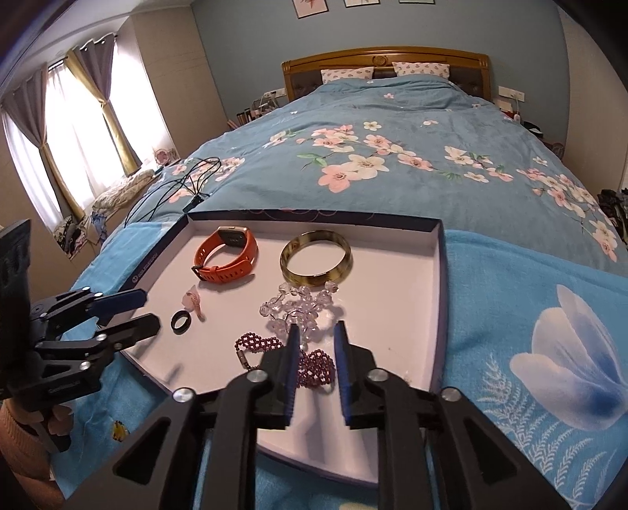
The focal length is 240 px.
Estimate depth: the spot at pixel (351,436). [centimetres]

11.2 centimetres

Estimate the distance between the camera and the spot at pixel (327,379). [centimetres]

13.7 centimetres

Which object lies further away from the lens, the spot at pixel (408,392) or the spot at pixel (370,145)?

the spot at pixel (370,145)

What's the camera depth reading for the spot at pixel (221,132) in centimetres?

233.6 centimetres

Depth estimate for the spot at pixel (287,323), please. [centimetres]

16.8 centimetres

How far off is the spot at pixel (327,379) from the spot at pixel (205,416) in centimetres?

8.9 centimetres

